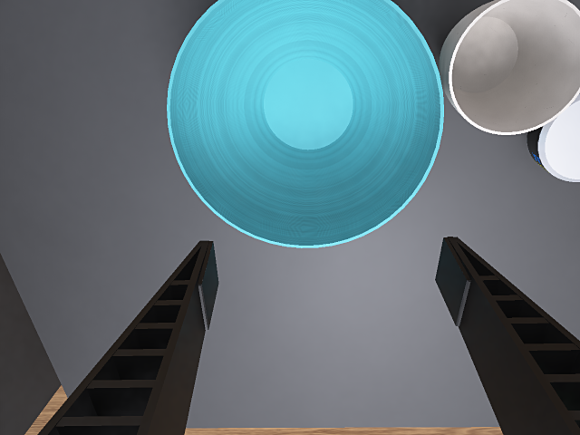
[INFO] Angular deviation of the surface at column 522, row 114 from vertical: 5°
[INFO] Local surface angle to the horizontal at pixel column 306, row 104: 0°
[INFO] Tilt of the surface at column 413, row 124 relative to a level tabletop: 58°
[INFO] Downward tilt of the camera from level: 64°
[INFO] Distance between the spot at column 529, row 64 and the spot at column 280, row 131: 232 millimetres
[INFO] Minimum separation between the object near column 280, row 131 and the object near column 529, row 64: 4 millimetres
